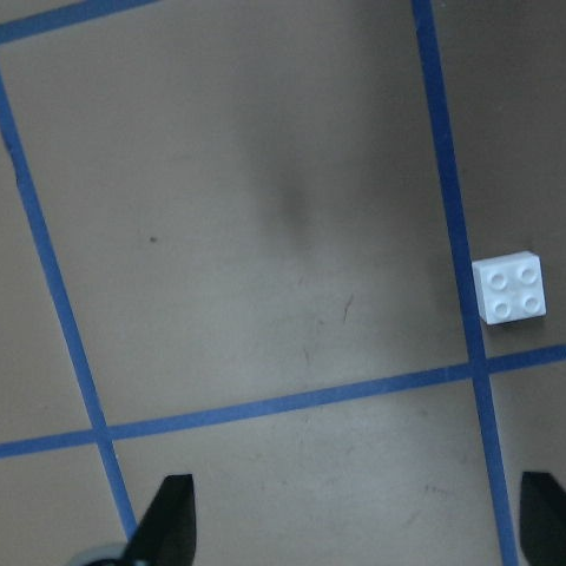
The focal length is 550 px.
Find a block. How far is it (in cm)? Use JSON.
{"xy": [507, 280], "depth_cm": 29.6}
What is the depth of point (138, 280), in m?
0.33
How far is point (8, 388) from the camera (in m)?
0.35
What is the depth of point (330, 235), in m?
0.32
